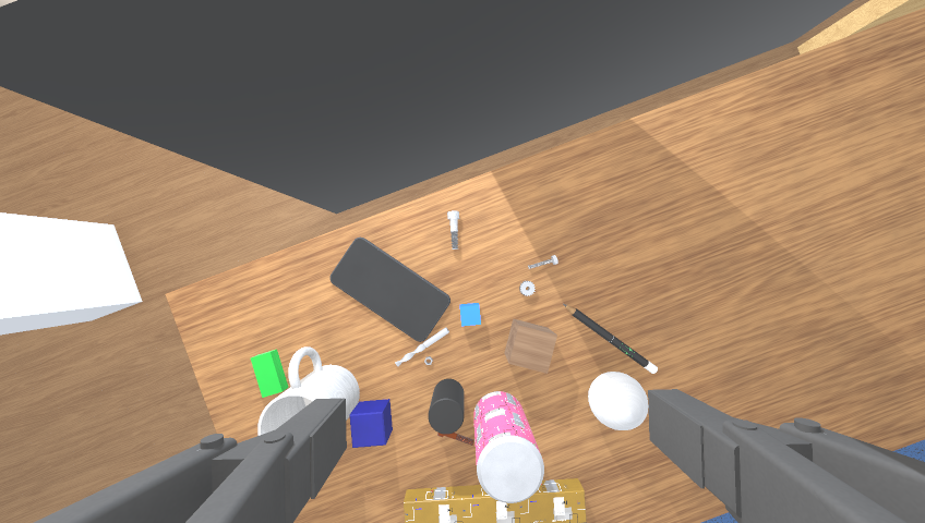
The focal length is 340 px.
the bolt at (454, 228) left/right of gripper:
Left.
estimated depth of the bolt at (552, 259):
0.441 m.
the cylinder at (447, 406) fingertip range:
0.293 m.
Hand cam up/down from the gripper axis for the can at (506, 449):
Down.
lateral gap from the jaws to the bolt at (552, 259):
0.105 m to the right.
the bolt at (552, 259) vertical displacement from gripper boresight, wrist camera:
0.057 m up.
